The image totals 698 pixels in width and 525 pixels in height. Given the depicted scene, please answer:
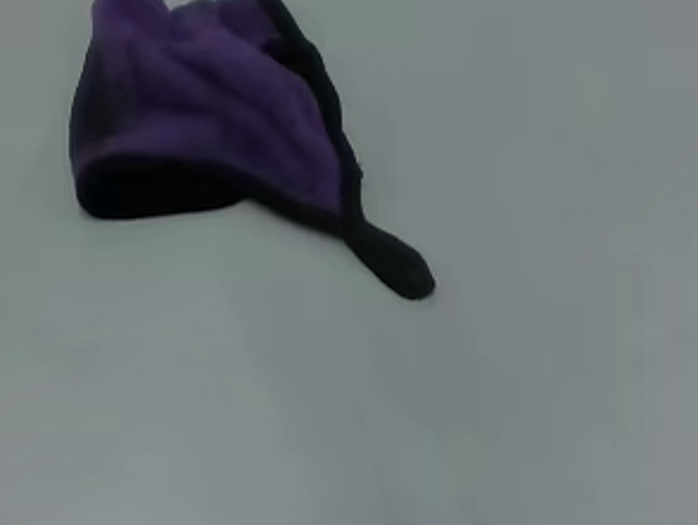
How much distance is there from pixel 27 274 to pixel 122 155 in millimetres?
58

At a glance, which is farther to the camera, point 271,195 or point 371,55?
point 371,55

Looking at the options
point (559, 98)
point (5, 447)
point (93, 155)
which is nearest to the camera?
point (5, 447)

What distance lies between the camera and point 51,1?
0.620m

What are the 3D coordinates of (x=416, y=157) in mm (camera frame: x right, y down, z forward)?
(27, -42, 586)

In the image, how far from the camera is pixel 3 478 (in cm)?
49.9

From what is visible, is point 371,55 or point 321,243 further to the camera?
point 371,55

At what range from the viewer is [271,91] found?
56.2cm

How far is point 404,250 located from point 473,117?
7.4cm

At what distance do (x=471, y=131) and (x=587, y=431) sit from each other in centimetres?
13.9

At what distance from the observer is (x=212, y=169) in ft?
1.832

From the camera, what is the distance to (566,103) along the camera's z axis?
0.606 meters

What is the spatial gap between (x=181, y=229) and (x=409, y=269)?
0.090 m

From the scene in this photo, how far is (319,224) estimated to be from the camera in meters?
0.562

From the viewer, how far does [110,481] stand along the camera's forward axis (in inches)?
19.73

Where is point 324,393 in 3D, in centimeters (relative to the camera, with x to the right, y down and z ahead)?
(-0.9, 4.8, 52.6)

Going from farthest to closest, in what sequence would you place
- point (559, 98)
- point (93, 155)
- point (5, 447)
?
1. point (559, 98)
2. point (93, 155)
3. point (5, 447)

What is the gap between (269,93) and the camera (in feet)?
1.842

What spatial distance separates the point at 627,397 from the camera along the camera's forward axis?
53.3 cm

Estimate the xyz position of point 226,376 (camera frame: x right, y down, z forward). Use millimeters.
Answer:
(-45, 42, 527)

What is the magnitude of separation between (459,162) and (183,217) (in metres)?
0.114

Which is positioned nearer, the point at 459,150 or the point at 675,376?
the point at 675,376

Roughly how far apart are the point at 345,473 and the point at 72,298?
12.4cm
